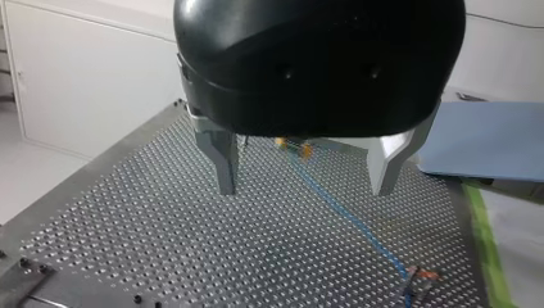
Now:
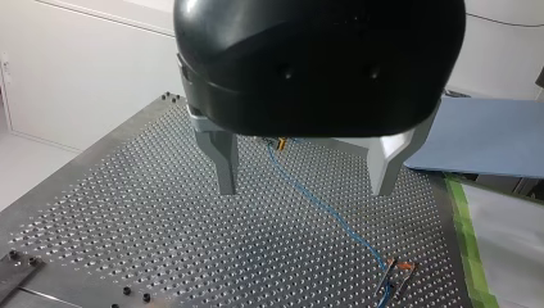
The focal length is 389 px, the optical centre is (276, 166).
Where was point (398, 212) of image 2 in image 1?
[415, 218]
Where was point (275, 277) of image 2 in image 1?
[289, 286]
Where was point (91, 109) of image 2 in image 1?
[103, 117]
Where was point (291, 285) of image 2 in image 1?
[306, 294]
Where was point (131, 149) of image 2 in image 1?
[143, 155]
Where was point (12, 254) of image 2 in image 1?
[22, 262]
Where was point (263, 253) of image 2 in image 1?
[277, 261]
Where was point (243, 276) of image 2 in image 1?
[256, 284]
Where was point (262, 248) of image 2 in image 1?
[275, 255]
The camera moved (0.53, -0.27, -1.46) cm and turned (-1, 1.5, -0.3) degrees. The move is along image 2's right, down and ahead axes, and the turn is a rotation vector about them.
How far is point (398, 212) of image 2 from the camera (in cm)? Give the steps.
Same point in image 1: (415, 218)
Lens distortion: small
With the camera's turn undone = (415, 218) rotated by (1, -1.5, 0.3) degrees = (403, 211)
Parallax in x = 403 - 398 = 5 px, too small to triangulate
Depth by eye ≈ 86.0 cm
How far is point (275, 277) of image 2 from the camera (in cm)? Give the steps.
Same point in image 1: (289, 286)
Lens distortion: small
With the camera's turn undone = (289, 286) rotated by (1, -1.5, 0.3) degrees = (278, 279)
Parallax in x = 278 - 275 = 3 px, too small to triangulate
Depth by eye ≈ 62.6 cm
